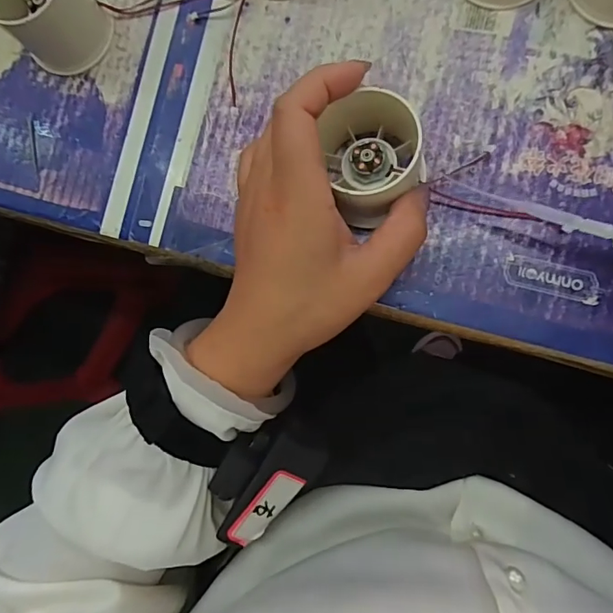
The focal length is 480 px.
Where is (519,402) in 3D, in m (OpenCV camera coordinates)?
(0.147, 0.065, 0.340)

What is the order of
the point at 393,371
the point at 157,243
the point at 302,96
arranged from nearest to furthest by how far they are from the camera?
the point at 302,96
the point at 157,243
the point at 393,371

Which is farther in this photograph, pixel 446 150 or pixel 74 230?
pixel 74 230

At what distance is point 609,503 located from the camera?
308mm

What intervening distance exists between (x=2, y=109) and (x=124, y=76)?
82mm

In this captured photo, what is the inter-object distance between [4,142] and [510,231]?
0.987 ft

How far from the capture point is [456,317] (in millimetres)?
258

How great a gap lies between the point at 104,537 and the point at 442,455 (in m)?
0.23

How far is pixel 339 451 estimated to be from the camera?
34.5 cm

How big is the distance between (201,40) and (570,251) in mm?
238

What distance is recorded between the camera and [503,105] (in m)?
0.25

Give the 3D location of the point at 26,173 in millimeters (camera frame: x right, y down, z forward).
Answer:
(-171, -81, 283)

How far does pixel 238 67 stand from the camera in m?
0.27

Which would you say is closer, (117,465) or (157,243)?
(117,465)

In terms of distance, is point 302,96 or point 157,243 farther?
point 157,243

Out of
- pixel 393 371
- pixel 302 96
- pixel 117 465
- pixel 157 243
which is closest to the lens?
pixel 302 96

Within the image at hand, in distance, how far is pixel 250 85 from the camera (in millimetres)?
269

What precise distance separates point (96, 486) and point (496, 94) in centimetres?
28.9

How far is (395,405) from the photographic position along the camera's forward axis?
35.7cm

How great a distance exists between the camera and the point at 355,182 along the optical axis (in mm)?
241

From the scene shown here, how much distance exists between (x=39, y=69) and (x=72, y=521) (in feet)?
0.86

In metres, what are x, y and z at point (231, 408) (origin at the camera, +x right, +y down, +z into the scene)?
(-0.035, 0.047, 0.225)

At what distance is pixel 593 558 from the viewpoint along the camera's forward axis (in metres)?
0.28
